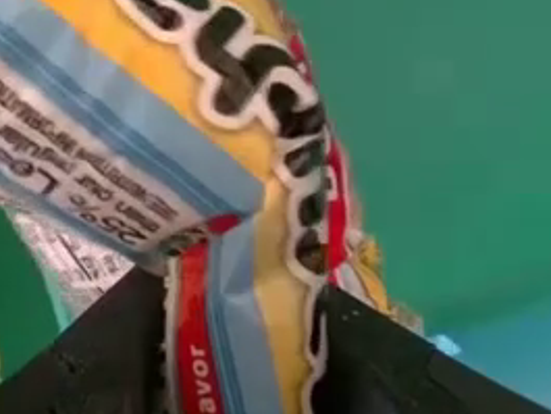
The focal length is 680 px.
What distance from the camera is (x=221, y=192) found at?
0.080 metres

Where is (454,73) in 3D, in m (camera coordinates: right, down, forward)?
(0.058, -0.044, 0.234)

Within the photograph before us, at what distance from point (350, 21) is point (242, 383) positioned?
159 millimetres

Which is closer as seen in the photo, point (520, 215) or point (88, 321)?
point (88, 321)

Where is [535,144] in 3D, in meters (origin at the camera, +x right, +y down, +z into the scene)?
(0.090, -0.023, 0.255)

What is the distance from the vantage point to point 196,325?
78mm

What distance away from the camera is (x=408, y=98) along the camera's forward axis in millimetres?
231

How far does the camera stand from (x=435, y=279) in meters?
0.258

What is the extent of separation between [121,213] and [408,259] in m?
0.181

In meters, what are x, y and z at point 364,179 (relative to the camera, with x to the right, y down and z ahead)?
(0.029, -0.009, 0.234)

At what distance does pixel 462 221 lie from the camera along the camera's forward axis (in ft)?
0.833

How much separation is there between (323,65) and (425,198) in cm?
6.3

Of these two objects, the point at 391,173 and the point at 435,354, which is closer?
the point at 435,354

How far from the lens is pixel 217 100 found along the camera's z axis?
7.9 cm

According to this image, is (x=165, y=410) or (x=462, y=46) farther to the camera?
(x=462, y=46)

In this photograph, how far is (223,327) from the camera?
77 mm

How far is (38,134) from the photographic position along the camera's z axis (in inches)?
3.00

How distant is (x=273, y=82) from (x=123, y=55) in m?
0.019

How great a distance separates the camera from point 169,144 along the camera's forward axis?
7.7cm

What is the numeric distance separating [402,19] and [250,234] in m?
0.159

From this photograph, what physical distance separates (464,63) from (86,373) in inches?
7.72
